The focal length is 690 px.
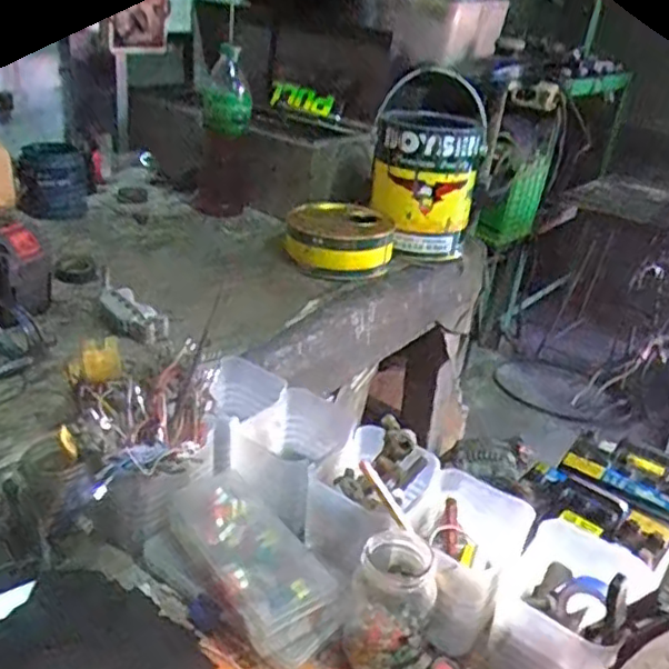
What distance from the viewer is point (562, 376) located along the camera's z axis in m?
1.97

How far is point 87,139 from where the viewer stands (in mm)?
1158

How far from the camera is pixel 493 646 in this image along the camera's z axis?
51.3 centimetres

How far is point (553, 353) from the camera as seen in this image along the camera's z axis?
202.7cm

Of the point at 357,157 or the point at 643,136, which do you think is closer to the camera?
the point at 357,157

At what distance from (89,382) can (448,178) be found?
65.6 centimetres

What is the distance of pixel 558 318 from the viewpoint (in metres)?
2.02

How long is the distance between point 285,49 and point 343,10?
21.7 centimetres

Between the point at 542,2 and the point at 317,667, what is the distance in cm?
220.9

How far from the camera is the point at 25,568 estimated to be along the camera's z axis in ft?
1.84

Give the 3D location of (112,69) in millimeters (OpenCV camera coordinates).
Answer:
(-383, -457, 1188)

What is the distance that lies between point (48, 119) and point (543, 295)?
1.43m

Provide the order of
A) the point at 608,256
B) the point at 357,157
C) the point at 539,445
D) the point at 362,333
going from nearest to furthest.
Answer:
the point at 362,333 < the point at 357,157 < the point at 539,445 < the point at 608,256

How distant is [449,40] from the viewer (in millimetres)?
1203

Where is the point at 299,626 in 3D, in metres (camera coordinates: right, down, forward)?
(-0.026, 0.217, 0.511)

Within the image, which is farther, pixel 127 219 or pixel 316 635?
pixel 127 219

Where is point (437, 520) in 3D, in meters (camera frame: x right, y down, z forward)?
(0.089, 0.160, 0.593)

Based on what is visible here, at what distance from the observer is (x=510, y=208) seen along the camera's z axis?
166.5cm

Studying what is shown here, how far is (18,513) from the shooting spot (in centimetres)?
56.9

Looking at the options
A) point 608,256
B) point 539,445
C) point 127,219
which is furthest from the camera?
point 608,256

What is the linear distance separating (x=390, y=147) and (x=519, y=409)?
1.01m

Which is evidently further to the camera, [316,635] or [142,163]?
[142,163]

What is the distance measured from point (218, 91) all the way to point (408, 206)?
35.8 centimetres
